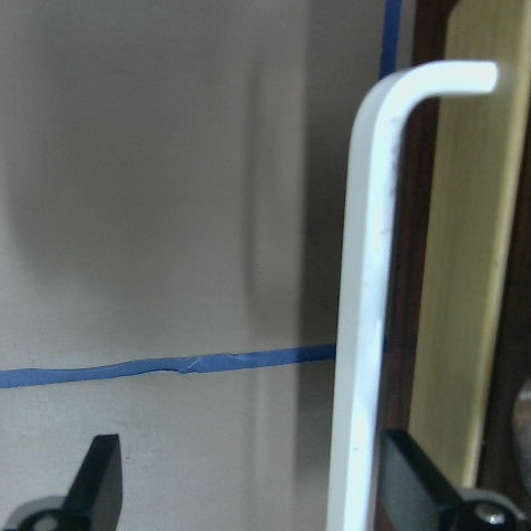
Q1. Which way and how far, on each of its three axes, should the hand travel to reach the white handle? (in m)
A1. 0.029 m right, 0.098 m up and 0.029 m back in the hand's frame.

